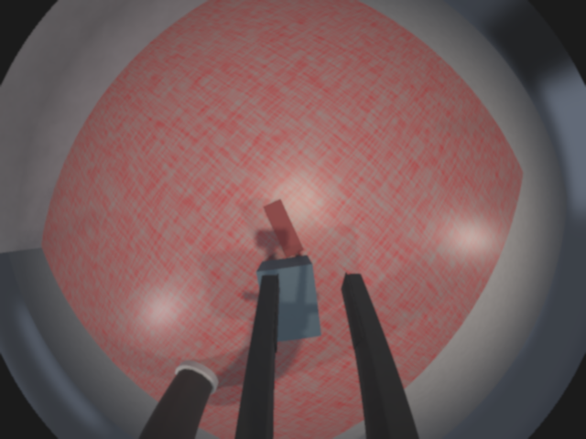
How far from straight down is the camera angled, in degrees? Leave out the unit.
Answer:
2
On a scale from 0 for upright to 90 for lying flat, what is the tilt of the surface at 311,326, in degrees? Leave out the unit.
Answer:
90
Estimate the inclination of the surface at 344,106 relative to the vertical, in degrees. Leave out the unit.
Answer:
90
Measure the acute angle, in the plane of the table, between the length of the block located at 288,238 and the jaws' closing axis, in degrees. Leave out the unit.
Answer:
65
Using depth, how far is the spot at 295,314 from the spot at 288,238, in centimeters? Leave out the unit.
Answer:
10.1
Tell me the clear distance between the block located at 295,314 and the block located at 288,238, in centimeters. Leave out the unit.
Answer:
0.5
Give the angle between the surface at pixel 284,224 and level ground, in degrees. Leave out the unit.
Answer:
0
